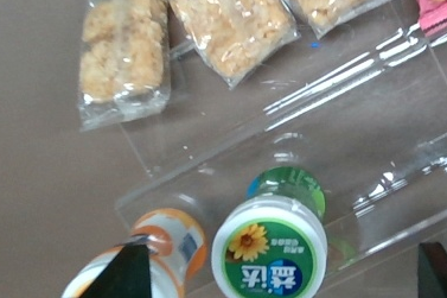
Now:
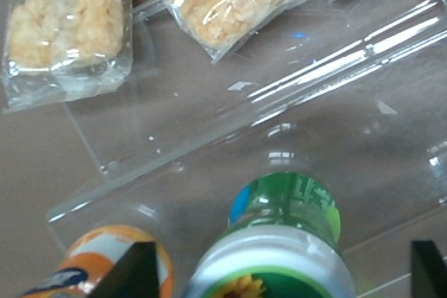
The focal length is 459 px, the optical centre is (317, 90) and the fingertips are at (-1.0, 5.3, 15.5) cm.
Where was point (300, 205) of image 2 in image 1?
[292, 187]
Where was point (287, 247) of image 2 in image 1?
[279, 206]
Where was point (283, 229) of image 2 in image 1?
[277, 197]
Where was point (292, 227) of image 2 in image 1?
[283, 196]
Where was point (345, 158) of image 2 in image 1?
[329, 157]
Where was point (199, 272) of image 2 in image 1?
[224, 226]
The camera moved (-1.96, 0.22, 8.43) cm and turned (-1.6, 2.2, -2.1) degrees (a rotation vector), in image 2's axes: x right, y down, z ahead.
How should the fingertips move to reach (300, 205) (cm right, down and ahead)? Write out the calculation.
Same point in image 1: (292, 187)
Lens distortion: small
Without the rotation = (292, 187) rotated by (1.6, -2.2, 2.1) degrees = (271, 173)
Shift in y = 173 - 205 = -32 px
Pixels from centre = 173 - 90 = 83 px
Depth = (focal length * move down - pixels from centre * move ahead) / shift = (459 * 0.22 - 83 * 8.43) / (-32) = (100.98 - 699.69) / (-32) = -598.71 / (-32) = 18.7 cm
Right of the camera = (x - centre x) * depth / focal length = (300 - 317) * 18.7 / 459 = -0.7 cm
Down from the camera = (y - centre y) * depth / focal length = (205 - 90) * 18.7 / 459 = 4.7 cm
Offset = (right, down, depth) - fingertips = (-0.7, 4.7, 18.7) - (-1.0, 5.3, 15.5) = (0.3, -0.6, 3.2) cm
Between the fingers? no
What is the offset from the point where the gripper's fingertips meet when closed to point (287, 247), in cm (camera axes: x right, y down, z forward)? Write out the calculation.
Same point in image 1: (279, 206)
Lens distortion: small
Without the rotation = (279, 206) rotated by (1.6, -2.2, 2.1) degrees = (258, 191)
Shift in y = 191 - 247 = -56 px
Pixels from centre = 191 - 90 = 101 px
Depth = (focal length * move down - pixels from centre * move ahead) / shift = (459 * 0.22 - 101 * 8.43) / (-56) = (100.98 - 851.43) / (-56) = -750.45 / (-56) = 13.4 cm
Right of the camera = (x - centre x) * depth / focal length = (287 - 317) * 13.4 / 459 = -0.9 cm
Down from the camera = (y - centre y) * depth / focal length = (247 - 90) * 13.4 / 459 = 4.6 cm
Offset = (right, down, depth) - fingertips = (-0.9, 4.6, 13.4) - (-1.0, 5.3, 15.5) = (0.1, -0.7, -2.1) cm
Between the fingers? maybe
